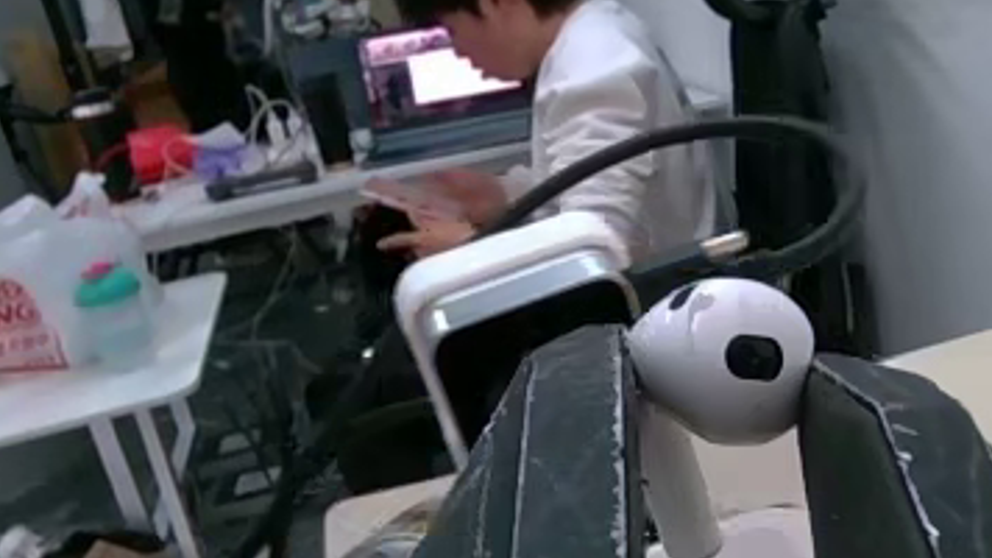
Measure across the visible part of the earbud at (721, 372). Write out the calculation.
Real span ~ 1.5 cm
Endpoints: (721, 280), (721, 445)
Apparent span = 445 - 280 = 165 px
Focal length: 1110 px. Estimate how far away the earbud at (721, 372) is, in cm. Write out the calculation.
Distance = focal length * real span / apparent span = 1110 * 1.5 / 165 = 10.1 cm
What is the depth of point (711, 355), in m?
0.098
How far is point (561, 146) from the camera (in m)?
1.392
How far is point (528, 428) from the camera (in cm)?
7.7
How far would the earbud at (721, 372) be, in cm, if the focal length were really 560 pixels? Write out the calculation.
Distance = focal length * real span / apparent span = 560 * 1.5 / 165 = 5.1 cm
